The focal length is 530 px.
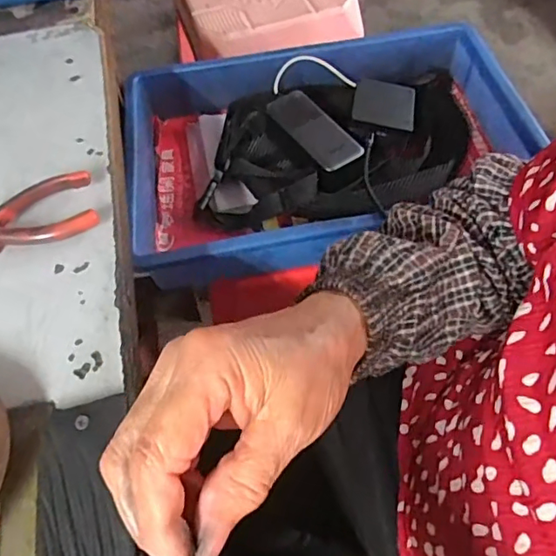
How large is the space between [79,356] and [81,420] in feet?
0.16

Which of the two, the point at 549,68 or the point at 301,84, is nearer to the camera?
the point at 301,84

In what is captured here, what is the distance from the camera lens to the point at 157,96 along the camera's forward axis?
0.66 meters

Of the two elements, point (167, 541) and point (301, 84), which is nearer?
point (167, 541)

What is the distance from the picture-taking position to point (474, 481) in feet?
0.99

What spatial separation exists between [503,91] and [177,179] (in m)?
0.40

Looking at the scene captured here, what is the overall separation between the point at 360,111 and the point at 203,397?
18.76 inches

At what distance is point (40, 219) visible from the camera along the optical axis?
1.317 ft

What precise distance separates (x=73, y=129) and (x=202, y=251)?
0.16 m

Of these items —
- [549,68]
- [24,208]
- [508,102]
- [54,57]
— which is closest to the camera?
[24,208]

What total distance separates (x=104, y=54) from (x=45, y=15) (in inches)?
3.69

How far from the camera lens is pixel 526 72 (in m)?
1.47

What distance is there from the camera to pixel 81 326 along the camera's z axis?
353 mm

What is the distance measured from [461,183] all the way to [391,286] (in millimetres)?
143

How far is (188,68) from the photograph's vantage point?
634 mm

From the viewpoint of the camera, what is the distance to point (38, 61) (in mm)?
514

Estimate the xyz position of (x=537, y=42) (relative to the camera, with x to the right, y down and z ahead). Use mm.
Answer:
(809, -745, 1587)

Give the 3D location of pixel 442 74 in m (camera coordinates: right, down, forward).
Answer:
(0.221, -0.278, 0.688)

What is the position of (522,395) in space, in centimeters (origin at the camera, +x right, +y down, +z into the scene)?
(11.7, 5.4, 26.0)

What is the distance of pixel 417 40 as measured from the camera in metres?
0.65

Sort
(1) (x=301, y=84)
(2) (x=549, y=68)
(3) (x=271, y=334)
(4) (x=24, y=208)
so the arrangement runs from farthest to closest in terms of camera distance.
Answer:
(2) (x=549, y=68) > (1) (x=301, y=84) > (4) (x=24, y=208) > (3) (x=271, y=334)

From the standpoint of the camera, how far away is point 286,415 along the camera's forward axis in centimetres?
21.0

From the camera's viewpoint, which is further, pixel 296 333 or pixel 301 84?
pixel 301 84
